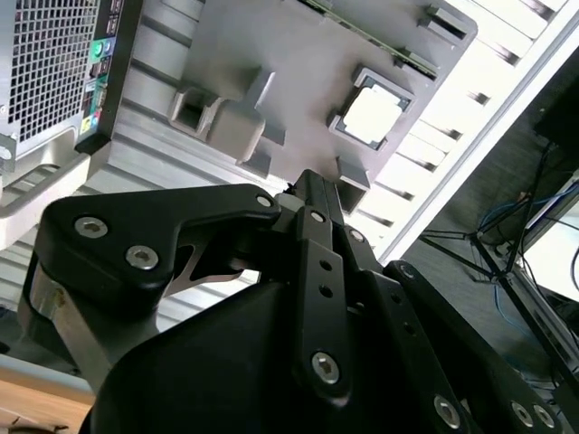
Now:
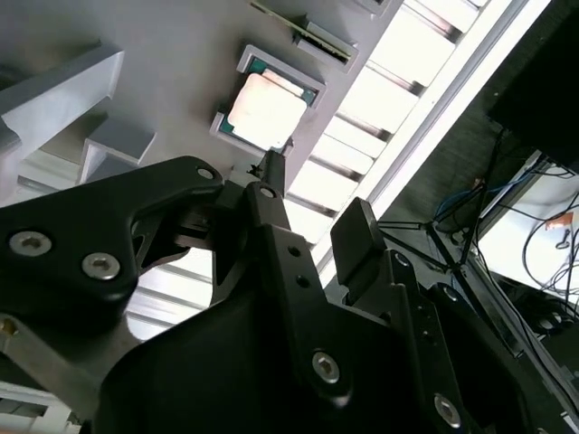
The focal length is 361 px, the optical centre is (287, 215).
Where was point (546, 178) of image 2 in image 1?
out of view
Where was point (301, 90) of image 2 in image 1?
[398, 100]
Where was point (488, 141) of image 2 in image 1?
[533, 155]
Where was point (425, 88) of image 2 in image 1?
[488, 98]
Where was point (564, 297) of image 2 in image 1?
out of view
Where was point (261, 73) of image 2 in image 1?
[371, 87]
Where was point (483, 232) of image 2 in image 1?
[529, 245]
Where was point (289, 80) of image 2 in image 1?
[391, 92]
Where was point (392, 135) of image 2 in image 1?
[460, 135]
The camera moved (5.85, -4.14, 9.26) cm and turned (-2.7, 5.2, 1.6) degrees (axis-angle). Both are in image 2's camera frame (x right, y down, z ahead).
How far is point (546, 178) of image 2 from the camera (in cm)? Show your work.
Same point in image 1: out of view, so can't triangulate
Estimated depth: about 112.4 cm
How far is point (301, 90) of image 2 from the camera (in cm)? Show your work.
Same point in image 1: (398, 100)
Lens distortion: small
Corrected for the turn = (398, 100) rotated by (2.7, -5.2, -1.6) degrees = (361, 81)
Parallax in x = 361 - 301 = 60 px
Pixels from centre = 361 - 287 = 74 px
Depth = (focal length * move right - pixels from centre * move ahead) / parallax = (361 * 5.85 - 74 * 9.26) / 60 = (2111.85 - 685.24) / 60 = 1426.61 / 60 = 23.8 cm
